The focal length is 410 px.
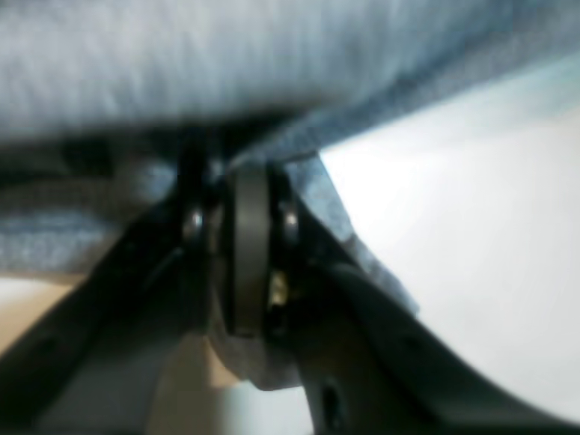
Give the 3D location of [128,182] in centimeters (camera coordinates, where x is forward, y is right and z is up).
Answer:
(9.7, -4.1, 0.9)

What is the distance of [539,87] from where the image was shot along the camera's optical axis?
0.474 feet

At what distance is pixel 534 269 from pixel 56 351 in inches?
5.69

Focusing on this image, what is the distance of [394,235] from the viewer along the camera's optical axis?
0.131m

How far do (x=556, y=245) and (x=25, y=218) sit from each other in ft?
0.530

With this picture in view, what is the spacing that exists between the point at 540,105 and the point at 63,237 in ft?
0.499

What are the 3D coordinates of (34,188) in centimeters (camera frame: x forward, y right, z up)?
(9.2, -6.3, 0.7)

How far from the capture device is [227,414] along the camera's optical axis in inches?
4.47

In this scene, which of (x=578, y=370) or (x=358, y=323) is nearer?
(x=358, y=323)

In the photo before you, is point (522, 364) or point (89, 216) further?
point (522, 364)

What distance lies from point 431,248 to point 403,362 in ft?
0.261

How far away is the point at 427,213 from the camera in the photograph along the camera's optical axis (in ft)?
0.439

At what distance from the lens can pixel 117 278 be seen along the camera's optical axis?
0.071 m

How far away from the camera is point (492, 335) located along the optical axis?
0.141 metres

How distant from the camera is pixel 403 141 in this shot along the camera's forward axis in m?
0.130

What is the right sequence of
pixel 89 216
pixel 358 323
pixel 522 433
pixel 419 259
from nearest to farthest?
pixel 522 433 < pixel 358 323 < pixel 89 216 < pixel 419 259

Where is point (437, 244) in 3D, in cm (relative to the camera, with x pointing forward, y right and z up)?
(13.5, 4.5, -0.8)

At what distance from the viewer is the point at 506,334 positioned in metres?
0.143

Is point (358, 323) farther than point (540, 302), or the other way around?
point (540, 302)

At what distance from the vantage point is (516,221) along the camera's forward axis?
0.470 ft

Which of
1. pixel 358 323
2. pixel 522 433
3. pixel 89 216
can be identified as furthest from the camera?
pixel 89 216
